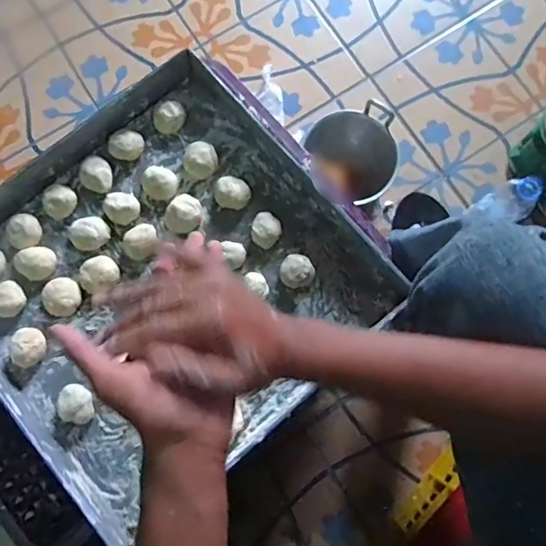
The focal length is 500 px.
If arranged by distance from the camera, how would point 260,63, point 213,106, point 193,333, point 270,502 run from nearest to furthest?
point 193,333 → point 213,106 → point 270,502 → point 260,63

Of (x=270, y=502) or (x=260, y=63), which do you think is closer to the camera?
(x=270, y=502)

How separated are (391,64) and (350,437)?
736mm

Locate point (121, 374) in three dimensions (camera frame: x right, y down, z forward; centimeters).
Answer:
(-10.1, 6.7, 33.1)

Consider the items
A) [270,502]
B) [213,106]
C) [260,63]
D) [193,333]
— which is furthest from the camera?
[260,63]

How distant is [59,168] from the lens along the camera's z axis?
0.668 metres

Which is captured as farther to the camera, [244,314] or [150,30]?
[150,30]

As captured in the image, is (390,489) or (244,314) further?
(390,489)

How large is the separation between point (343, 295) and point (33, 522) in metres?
0.484

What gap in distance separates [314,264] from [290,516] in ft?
1.585

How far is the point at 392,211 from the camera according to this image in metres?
0.955

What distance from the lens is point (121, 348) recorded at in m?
0.352

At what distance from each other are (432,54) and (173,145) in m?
0.626

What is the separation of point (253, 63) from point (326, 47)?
0.155 meters

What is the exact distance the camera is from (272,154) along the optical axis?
681 mm

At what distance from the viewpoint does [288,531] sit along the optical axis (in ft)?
2.819

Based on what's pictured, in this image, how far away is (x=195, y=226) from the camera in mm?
661

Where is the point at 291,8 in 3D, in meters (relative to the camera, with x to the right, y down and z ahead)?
(0.038, -0.552, 1.040)

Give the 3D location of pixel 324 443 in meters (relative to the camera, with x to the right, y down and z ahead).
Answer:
(0.093, 0.308, 0.899)

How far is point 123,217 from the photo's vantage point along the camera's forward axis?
66.9cm

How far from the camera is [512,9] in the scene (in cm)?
104.4

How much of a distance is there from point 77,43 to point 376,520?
1.072 m

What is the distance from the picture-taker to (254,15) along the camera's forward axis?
1.034m
